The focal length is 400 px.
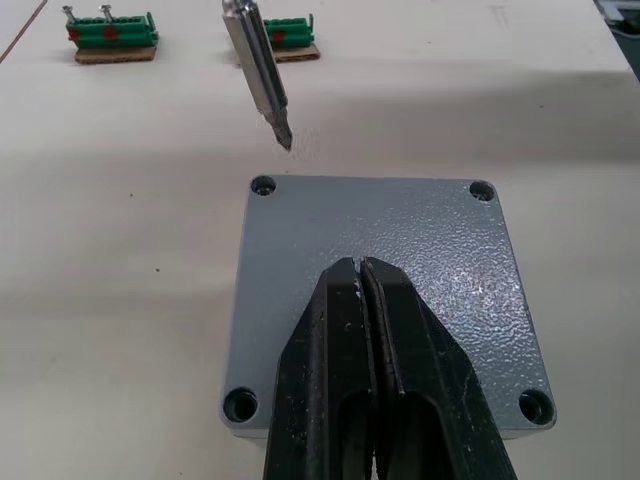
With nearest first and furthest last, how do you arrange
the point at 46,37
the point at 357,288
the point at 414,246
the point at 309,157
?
the point at 357,288 < the point at 414,246 < the point at 309,157 < the point at 46,37

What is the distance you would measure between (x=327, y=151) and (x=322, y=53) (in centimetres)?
8.7

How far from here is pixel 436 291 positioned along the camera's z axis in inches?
3.96

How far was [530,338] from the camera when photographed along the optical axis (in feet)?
0.311

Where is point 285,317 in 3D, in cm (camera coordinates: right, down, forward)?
(-0.9, 1.9, 9.5)

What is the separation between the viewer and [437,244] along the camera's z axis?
10.8 centimetres

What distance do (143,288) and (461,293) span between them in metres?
0.124

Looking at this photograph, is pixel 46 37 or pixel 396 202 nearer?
pixel 396 202

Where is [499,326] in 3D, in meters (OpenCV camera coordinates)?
(0.044, 0.022, 0.096)

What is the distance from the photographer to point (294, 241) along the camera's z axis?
108 millimetres

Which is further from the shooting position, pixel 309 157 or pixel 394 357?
pixel 309 157

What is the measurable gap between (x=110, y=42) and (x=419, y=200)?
225mm

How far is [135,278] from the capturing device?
0.535 ft

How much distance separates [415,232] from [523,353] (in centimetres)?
4.0

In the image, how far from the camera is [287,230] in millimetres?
110

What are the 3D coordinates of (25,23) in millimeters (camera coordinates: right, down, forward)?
(-195, -141, 256)

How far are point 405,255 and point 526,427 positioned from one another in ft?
0.156

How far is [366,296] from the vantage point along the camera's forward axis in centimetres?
8.8

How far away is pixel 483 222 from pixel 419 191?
0.020m

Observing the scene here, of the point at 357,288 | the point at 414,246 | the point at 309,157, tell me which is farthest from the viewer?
the point at 309,157

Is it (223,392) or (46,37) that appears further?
(46,37)

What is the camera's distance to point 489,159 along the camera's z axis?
20.9 cm

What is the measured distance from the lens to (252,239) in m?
0.108
